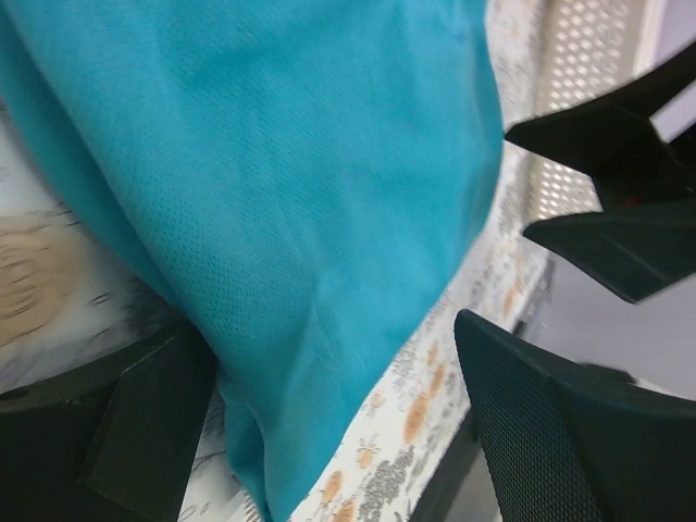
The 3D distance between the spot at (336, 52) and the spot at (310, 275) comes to 8 cm.
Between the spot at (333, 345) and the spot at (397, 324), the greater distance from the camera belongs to the spot at (397, 324).
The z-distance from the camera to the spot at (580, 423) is 7 cm.
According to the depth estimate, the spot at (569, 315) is 80 cm from the camera.
